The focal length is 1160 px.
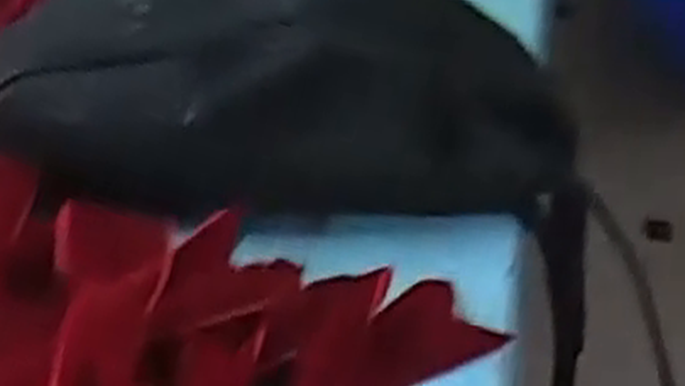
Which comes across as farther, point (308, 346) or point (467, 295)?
point (467, 295)

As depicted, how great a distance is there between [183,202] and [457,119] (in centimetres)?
12.3

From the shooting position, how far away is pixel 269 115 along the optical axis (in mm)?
487

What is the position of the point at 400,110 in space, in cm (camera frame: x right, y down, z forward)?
(2.4, -3.4, 48.5)

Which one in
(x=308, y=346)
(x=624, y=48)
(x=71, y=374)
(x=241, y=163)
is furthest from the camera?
(x=624, y=48)

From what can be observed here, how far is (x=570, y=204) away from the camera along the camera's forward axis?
52.0 centimetres

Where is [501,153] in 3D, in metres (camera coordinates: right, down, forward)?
(0.069, -0.017, 0.504)

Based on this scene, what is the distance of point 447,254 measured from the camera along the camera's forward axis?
1.677 ft

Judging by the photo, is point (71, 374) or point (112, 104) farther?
point (112, 104)

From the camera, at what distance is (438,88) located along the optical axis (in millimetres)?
487

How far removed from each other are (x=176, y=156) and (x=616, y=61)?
3.256 feet

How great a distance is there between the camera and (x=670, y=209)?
1486 mm

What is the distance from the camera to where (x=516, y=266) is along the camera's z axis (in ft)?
1.675

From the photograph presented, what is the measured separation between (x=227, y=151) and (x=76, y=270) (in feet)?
0.284

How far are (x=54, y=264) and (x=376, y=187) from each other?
13.9 cm

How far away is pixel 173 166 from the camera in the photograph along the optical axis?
50.2 centimetres

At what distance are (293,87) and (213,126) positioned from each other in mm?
37

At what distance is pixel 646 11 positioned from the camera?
1365mm

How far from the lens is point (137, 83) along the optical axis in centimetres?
50.1

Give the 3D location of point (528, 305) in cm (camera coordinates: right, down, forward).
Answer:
(8.7, 5.3, 54.6)

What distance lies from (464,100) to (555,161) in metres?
0.053

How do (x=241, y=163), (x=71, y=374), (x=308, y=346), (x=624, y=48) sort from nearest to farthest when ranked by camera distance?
(x=71, y=374) → (x=308, y=346) → (x=241, y=163) → (x=624, y=48)

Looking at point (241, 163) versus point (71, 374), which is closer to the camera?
point (71, 374)
